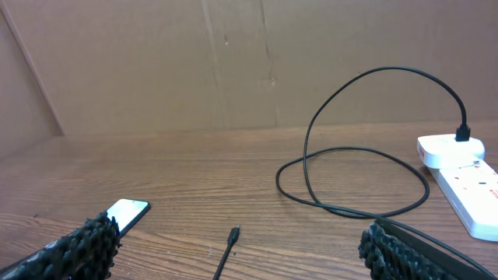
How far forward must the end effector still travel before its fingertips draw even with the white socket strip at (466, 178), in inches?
7.9 inches.
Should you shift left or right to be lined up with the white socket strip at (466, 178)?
Right.
